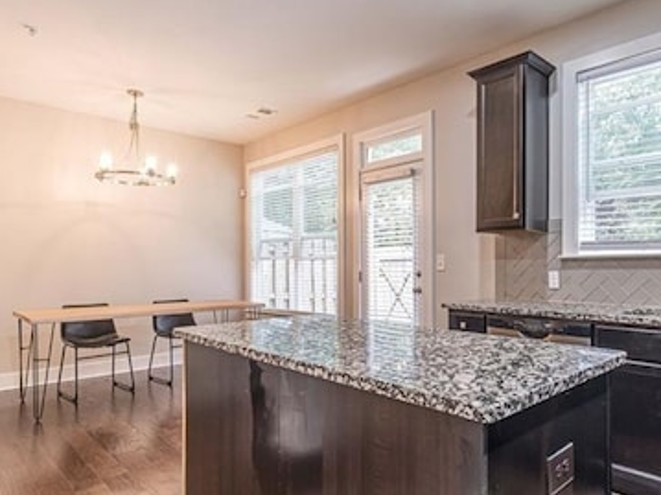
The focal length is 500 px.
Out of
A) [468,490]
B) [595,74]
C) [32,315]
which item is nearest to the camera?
[468,490]

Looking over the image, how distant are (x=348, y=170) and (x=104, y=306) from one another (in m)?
2.72

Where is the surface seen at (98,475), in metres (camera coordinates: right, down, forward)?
(-1.27, 1.29, 2.96)

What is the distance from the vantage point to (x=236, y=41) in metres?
3.72

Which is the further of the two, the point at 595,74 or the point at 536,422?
the point at 595,74

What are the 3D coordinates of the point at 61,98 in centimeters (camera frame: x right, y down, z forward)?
(-246, -138, 514)

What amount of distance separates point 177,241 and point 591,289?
4.69 m

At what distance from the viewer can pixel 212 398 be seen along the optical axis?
1.81 m

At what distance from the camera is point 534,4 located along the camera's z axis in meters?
2.98

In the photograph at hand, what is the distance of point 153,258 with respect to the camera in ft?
19.7

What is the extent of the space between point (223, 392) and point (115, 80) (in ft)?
12.1

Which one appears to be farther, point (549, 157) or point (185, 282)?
point (185, 282)

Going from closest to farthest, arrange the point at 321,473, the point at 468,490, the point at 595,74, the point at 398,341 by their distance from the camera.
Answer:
1. the point at 468,490
2. the point at 321,473
3. the point at 398,341
4. the point at 595,74

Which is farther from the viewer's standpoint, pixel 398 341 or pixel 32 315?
pixel 32 315

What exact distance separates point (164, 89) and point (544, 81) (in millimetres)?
3267

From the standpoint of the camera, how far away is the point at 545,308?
2.69 metres

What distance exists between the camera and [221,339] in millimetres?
1764

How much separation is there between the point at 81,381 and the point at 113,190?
199cm

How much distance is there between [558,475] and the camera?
42.3 inches

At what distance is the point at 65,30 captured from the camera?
3683mm

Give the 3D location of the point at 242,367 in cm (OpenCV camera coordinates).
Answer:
(-27, 39, 164)

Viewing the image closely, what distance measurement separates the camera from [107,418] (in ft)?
13.2

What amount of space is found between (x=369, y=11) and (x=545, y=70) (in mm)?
1189
